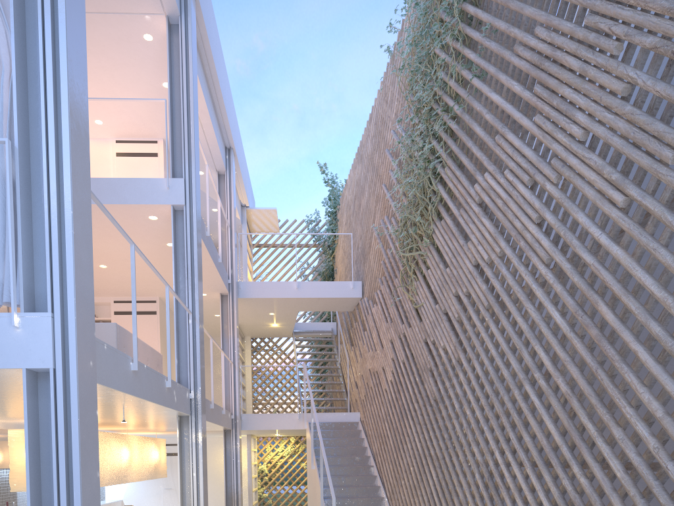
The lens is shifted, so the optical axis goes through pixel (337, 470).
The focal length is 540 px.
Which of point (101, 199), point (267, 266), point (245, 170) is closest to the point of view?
point (101, 199)

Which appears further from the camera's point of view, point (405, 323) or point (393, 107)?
point (393, 107)

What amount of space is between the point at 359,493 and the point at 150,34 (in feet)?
11.6

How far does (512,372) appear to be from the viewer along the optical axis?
246 centimetres

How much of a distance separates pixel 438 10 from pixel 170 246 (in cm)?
229

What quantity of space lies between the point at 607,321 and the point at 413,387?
7.44 ft

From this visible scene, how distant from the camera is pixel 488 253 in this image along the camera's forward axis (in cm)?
254

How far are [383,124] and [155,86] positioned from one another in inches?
72.5

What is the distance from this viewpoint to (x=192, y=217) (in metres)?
3.46

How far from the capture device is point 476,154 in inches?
104

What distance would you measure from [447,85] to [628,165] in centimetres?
177

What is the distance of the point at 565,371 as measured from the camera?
207 centimetres

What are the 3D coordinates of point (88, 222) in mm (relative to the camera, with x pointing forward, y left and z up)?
(1726, 792, 791)

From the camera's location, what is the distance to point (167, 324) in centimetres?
289

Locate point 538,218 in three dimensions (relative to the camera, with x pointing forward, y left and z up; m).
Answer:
(2.13, -0.79, 0.99)

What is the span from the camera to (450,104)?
9.69ft

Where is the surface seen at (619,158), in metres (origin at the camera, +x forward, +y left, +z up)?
(1.76, -0.92, 1.01)

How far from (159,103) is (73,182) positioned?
11.0ft

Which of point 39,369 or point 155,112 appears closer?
point 39,369

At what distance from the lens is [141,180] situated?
3.41 meters

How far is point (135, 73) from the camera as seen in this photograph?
3905mm

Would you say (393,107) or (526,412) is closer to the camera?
(526,412)

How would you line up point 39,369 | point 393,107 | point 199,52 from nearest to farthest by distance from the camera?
point 39,369
point 199,52
point 393,107
